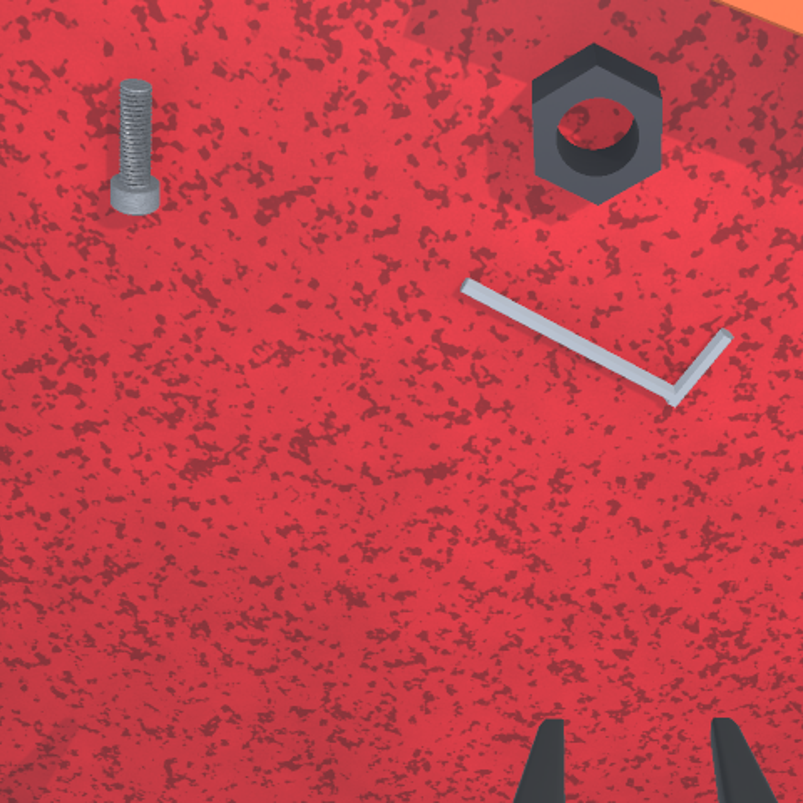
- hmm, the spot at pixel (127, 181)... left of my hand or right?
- My answer: left.
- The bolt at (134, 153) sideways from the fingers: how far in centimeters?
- It comes to 11.7 cm left.
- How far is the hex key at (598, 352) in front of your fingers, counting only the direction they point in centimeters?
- 19.5 cm in the pointing direction.
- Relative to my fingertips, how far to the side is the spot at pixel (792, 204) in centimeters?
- 5.6 cm right.
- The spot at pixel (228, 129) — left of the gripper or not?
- Yes.
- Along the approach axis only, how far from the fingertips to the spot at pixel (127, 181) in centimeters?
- 18.8 cm.
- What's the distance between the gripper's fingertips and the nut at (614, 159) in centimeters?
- Distance is 18.9 cm.
